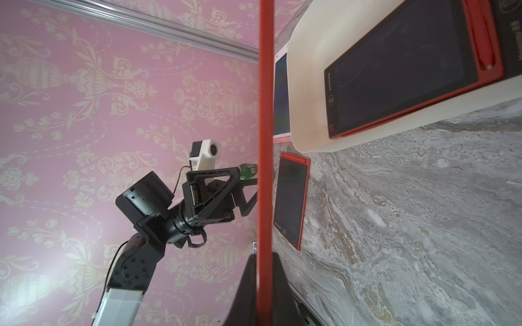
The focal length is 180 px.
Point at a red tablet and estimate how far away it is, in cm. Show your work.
Position in the image: (294, 165)
Edge pixels: (286, 238), (295, 155)
Span in pixels = √((295 − 286)² + (238 − 155)²) = 83 px
Real span ≈ 22.3 cm
Distance from the camera = focal length × real span / span in pixels = 180 × 22.3 / 83 = 48.4 cm
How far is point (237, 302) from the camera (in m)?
0.065
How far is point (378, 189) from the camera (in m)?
0.287
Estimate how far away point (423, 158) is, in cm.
23.5
